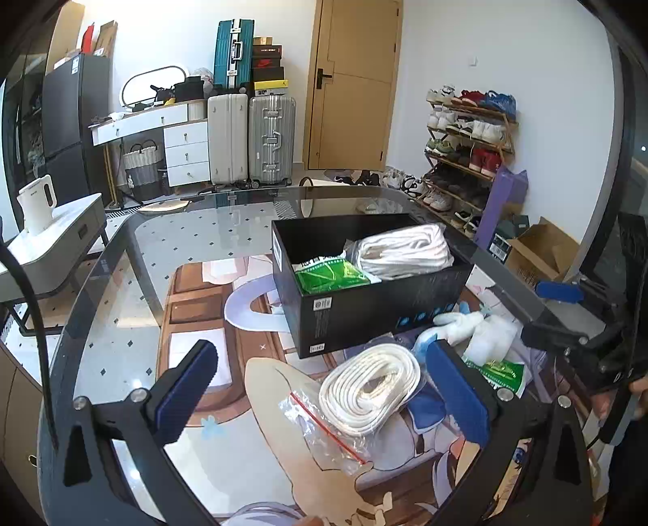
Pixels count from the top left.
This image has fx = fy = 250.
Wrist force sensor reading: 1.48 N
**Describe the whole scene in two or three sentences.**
A glass table with a printed cartoon mat holds an open box, bundles of white cord and some small packets. Behind it are a white desk with drawers, upright suitcases, a wooden door and a rack full of shoes. Dark gripper parts with blue pads show at the edges of the view.

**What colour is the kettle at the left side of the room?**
White

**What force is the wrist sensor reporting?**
The wrist force sensor reports 1.48 N.

**Give the depth of point column 339, row 334 relative to the camera. [cm] Roughly is fine. Leave out the unit.**
19

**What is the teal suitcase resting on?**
Other upright suitcases

**Looking at this photo, would you say the black cardboard box near column 365, row 316 is nearer to the camera than the printed anime mat near column 259, row 405? Answer yes or no.**
No.

**distance camera point column 529, row 211
[cm] Roughly is fine. Leave out the unit.**
112

**How far back from the lens is point column 255, row 176, in cm? Roughly is fine. Leave out the unit.**
174

